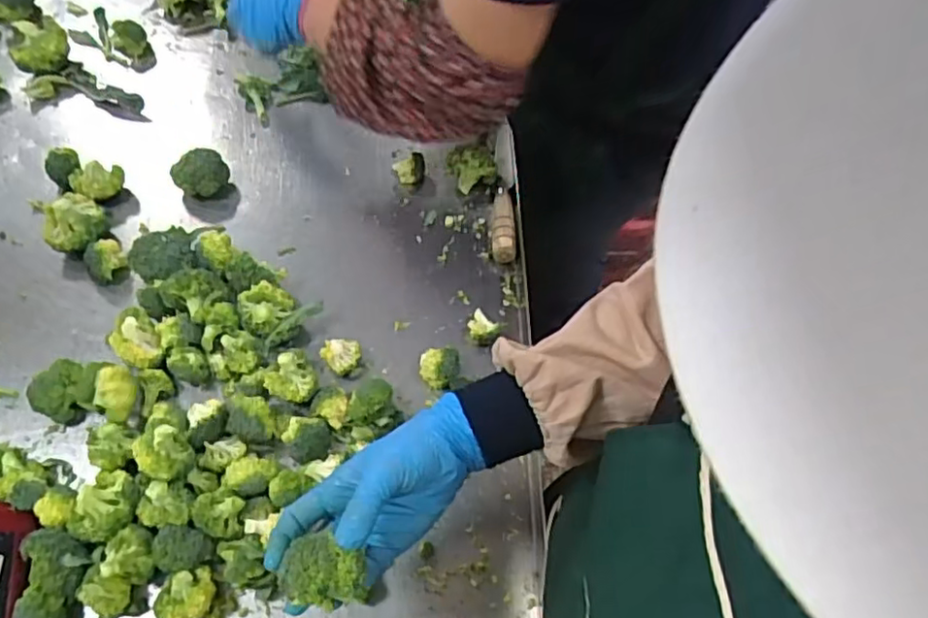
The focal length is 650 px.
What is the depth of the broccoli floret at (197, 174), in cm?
76.5
